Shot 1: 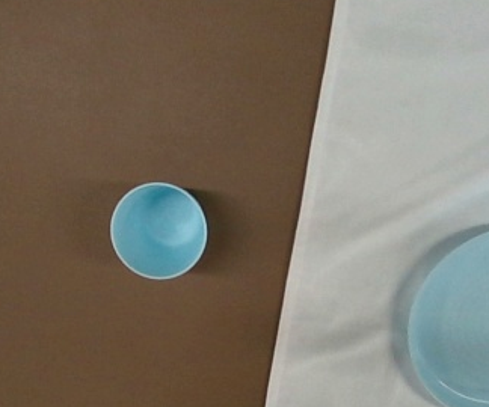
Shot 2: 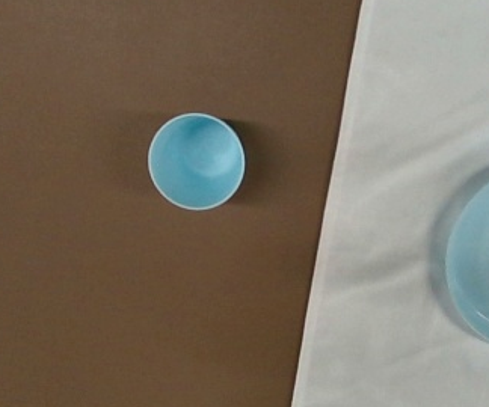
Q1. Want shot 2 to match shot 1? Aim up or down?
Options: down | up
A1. up

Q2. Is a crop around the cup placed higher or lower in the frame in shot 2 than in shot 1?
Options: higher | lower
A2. higher

